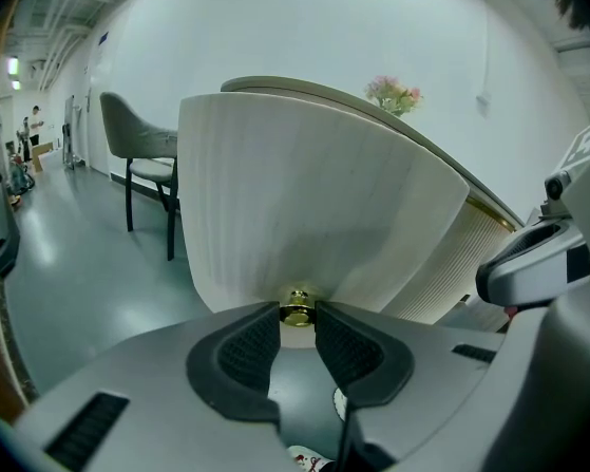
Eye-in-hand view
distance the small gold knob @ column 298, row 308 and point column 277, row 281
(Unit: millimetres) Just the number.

24

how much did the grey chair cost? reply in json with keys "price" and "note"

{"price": null, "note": "can't tell the price from the photo"}

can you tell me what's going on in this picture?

a robot gripper's dark jaws are closed around a small gold knob on a pale cabinet-like piece of furniture, in a white-walled room with a grey floor, a chair and some pink flowers.

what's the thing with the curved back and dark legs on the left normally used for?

sitting on

